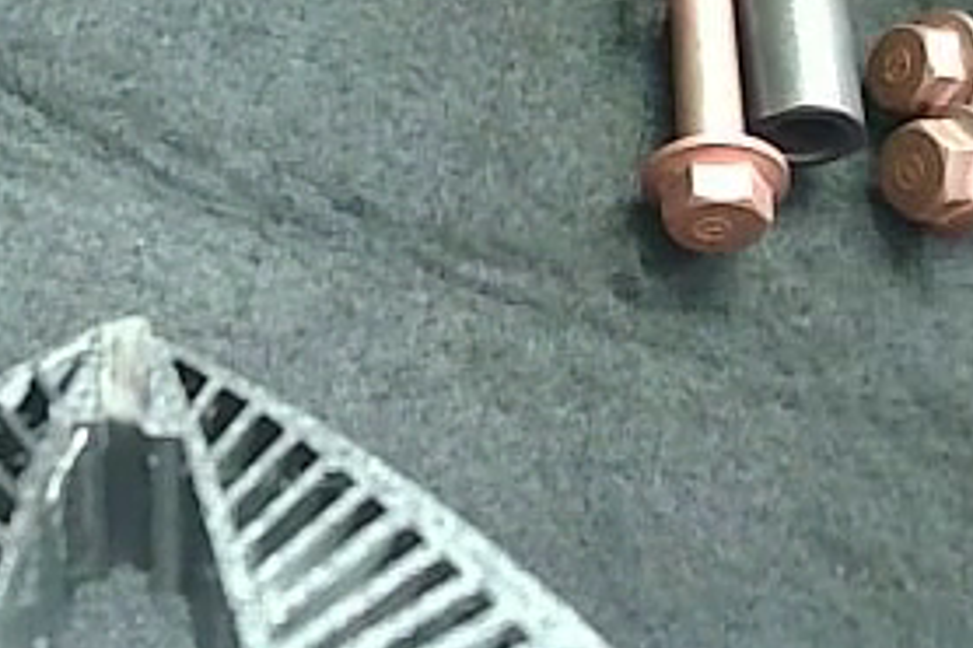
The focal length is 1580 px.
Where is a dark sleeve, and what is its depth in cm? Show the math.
Location: (796, 47)
Edges: (743, 51), (855, 40)
Size in pixels = √((855 - 743)² + (51 - 40)²) = 113 px
Real size ≈ 1.7 cm
Depth = focal length × real size / size in pixels = 1580 × 1.7 / 113 = 23.8 cm
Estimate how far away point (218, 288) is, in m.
0.205
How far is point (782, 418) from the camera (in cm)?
22.1
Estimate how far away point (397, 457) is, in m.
0.200
